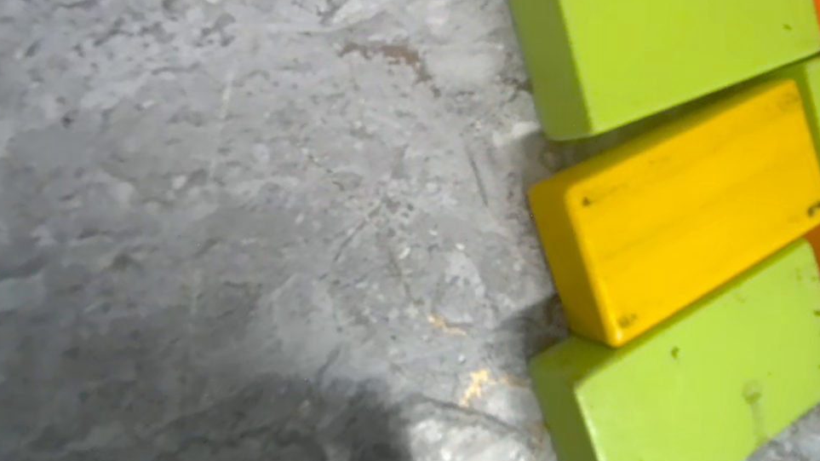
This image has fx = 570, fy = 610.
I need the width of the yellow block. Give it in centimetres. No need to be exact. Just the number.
3
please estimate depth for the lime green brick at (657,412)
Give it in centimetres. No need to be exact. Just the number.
10
